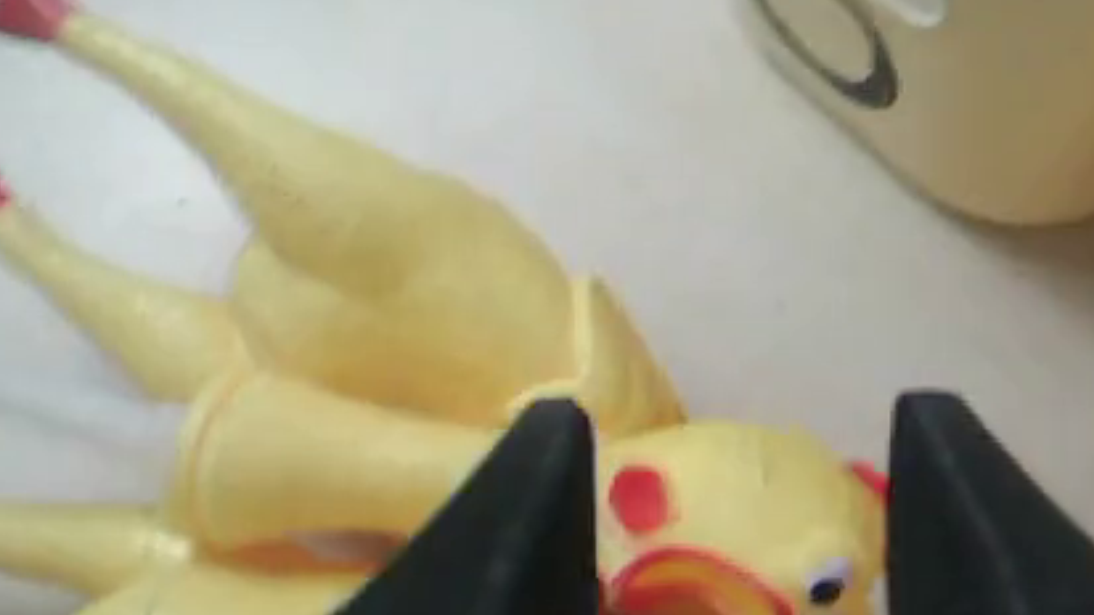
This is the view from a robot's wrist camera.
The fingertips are 22.6 centimeters off the tabletop.
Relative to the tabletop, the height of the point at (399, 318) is 7.2 centimeters.
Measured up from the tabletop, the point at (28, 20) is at 9.6 centimeters.
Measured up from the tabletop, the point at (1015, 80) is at 8.9 centimeters.
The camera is 34.4 centimeters above the tabletop.
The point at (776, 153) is 0.0 centimeters above the tabletop.
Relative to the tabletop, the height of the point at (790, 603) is 8.3 centimeters.
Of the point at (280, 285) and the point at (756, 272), the point at (756, 272) is lower.
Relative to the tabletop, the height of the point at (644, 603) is 7.4 centimeters.
